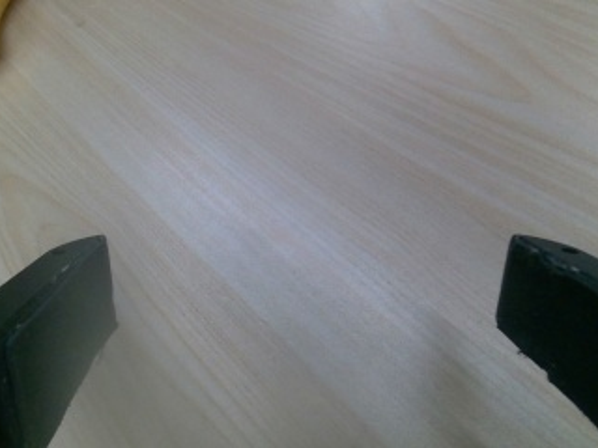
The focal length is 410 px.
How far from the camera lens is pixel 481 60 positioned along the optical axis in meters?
0.175

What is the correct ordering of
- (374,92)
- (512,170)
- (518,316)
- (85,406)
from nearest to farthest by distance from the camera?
(518,316), (85,406), (512,170), (374,92)

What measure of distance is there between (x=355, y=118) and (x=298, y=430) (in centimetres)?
11.7

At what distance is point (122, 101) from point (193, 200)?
6.8 cm

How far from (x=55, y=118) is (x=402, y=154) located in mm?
157

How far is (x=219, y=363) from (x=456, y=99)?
135 mm

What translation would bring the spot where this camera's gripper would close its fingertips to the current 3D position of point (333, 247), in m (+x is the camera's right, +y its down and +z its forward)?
(0.012, 0.002, 0.031)

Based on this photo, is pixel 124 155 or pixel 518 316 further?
pixel 124 155

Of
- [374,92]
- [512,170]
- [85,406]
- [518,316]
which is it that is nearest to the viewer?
[518,316]

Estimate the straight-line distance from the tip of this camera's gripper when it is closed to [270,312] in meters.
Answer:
0.034

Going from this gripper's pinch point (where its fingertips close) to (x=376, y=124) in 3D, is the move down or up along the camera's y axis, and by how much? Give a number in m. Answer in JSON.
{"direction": "up", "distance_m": 0.046}

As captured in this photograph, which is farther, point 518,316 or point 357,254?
point 357,254

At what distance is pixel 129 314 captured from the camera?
5.45 inches

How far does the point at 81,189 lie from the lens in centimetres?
16.2

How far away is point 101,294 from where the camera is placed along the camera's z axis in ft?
0.289

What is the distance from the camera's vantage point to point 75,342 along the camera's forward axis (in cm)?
7.6

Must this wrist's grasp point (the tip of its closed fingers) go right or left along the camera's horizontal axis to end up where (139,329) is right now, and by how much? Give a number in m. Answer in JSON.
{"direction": "left", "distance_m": 0.055}

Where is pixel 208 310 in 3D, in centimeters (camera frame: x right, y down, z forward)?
(-3.1, 3.0, 13.7)

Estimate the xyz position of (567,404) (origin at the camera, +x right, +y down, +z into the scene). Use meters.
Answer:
(0.074, 0.050, 0.119)

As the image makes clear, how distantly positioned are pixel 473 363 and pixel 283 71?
137mm

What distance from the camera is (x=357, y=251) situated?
14.3 centimetres

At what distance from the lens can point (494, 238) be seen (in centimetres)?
14.1

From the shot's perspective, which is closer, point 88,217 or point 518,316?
point 518,316

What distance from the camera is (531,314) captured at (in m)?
0.085

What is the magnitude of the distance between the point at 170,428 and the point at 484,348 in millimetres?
99

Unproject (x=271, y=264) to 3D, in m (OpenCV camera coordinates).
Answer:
(-0.010, 0.014, 0.143)

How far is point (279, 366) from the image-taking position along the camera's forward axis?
0.420 ft
